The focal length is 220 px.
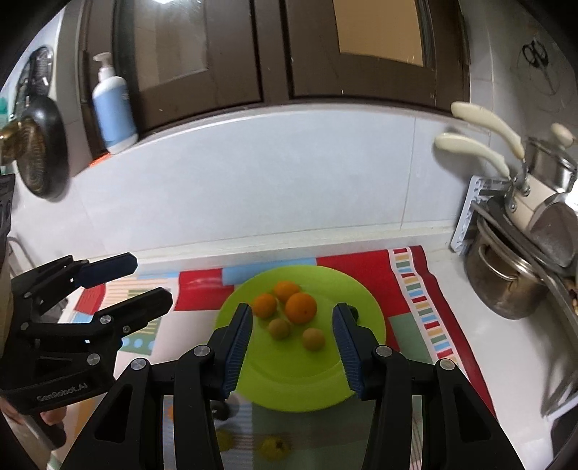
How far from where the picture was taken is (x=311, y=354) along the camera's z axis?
247mm

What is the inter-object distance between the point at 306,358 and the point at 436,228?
1.083 ft

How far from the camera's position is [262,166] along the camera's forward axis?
0.286 metres

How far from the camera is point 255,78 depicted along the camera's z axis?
25.8 centimetres

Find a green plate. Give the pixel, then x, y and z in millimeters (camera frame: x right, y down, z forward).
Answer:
(300, 383), at (9, 150, 215)

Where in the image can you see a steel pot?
(506, 286)

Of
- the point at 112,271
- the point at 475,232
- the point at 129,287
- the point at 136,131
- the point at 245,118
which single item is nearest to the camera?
the point at 112,271

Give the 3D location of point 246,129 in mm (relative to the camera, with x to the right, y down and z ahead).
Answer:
(-59, -152, 252)

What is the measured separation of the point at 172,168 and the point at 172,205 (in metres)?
0.063

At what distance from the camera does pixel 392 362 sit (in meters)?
0.067

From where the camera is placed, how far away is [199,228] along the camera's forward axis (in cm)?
33.8

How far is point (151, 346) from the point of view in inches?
10.27

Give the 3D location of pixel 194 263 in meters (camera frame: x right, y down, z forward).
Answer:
(-0.170, 0.025, 0.359)

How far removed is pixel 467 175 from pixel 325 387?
408 millimetres

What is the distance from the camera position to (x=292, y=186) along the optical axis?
0.307 m

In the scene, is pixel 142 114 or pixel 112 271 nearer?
pixel 112 271

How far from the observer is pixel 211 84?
0.840 feet

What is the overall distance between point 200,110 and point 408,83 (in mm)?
345

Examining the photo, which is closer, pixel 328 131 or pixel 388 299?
pixel 328 131
